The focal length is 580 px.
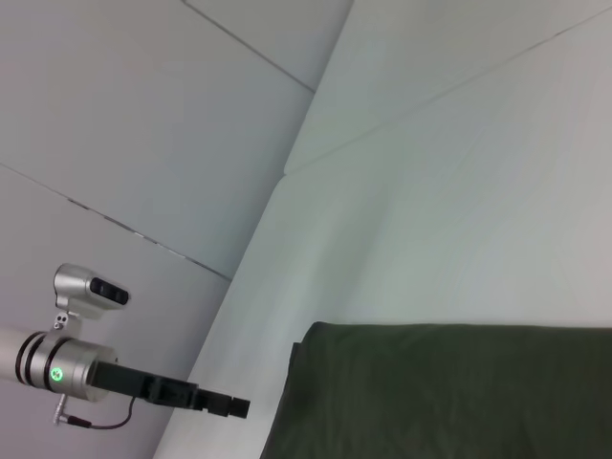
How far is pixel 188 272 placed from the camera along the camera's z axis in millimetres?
1063

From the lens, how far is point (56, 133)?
0.976 meters

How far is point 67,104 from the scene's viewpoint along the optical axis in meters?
0.985

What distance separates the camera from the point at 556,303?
378 mm

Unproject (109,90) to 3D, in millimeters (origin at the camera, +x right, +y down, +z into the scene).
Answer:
(-351, -247, 1015)

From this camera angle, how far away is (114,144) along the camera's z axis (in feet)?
3.334

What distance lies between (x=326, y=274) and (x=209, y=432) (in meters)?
0.272

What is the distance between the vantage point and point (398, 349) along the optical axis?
460 mm

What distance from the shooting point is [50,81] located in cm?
97.4

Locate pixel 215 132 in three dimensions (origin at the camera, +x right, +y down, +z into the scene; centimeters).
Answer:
(-18.2, -18.9, 109.6)

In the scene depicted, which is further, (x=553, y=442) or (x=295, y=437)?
(x=295, y=437)

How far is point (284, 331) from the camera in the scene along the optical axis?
72.4cm

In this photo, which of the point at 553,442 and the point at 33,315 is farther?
the point at 33,315

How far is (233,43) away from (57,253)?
504mm

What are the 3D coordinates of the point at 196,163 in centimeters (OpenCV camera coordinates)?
(-21.4, -12.9, 107.7)

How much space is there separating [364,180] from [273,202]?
0.339m

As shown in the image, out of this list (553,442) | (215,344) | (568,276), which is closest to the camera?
(553,442)

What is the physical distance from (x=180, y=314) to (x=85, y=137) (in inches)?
13.72

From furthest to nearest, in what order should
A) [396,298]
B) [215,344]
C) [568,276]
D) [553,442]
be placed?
[215,344]
[396,298]
[568,276]
[553,442]

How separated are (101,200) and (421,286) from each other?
678mm

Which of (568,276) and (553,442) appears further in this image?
(568,276)

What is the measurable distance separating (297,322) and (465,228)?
27.4 centimetres

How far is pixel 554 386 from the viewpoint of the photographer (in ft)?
1.061
